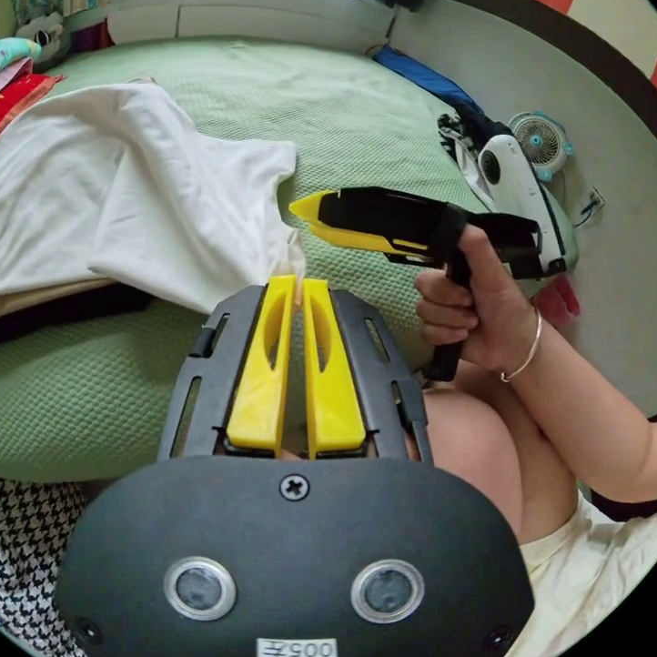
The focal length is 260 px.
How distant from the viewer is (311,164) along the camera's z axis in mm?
318

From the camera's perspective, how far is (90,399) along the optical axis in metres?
0.151

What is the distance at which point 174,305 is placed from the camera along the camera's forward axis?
8.13 inches

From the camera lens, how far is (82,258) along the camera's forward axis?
14.1 cm

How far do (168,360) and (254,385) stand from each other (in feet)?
0.527

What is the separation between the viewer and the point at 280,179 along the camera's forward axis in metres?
0.283

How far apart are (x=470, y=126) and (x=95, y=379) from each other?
2.340 feet

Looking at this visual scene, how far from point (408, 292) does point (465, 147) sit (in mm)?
423

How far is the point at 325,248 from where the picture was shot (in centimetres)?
26.5

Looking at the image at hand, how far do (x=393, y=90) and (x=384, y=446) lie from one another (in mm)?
1104

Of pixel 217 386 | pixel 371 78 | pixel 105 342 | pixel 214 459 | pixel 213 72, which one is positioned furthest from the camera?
pixel 371 78

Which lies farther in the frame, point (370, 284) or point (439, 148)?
point (439, 148)

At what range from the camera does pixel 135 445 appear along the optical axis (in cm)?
17.0

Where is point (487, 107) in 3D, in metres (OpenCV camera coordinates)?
(0.862, -1.068, 0.843)

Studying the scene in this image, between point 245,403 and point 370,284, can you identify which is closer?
point 245,403

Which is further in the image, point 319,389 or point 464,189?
point 464,189

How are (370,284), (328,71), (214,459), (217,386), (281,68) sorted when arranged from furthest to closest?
(328,71) → (281,68) → (370,284) → (217,386) → (214,459)

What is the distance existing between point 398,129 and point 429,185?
0.681ft

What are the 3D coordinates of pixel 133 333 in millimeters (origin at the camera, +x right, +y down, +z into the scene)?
(-169, 10, 183)

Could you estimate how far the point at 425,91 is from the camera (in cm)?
84.3

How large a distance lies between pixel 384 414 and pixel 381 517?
1.21 inches

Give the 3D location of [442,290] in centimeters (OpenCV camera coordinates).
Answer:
(8.7, -2.6, 18.2)

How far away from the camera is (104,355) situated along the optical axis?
0.542ft
